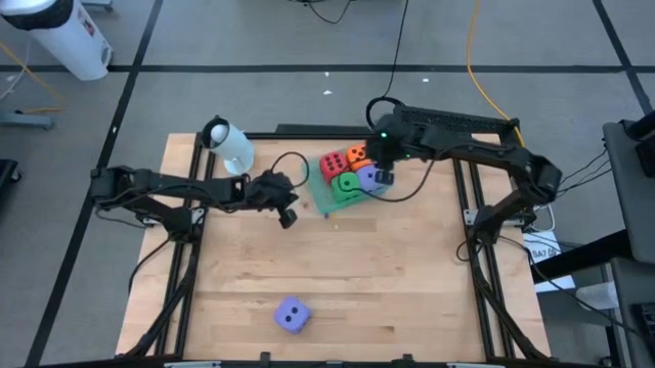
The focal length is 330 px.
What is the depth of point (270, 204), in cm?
89.3
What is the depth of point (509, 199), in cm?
79.7
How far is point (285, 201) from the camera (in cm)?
91.2
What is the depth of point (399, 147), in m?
0.83
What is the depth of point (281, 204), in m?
0.93
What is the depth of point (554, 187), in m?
0.67
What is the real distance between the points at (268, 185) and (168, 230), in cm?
33.6
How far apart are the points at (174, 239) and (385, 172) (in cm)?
63.6
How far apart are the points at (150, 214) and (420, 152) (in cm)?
67.5
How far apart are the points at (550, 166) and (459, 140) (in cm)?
19.0
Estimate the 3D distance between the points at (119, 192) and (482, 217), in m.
0.90
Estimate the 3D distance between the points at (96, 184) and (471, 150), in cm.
79.7
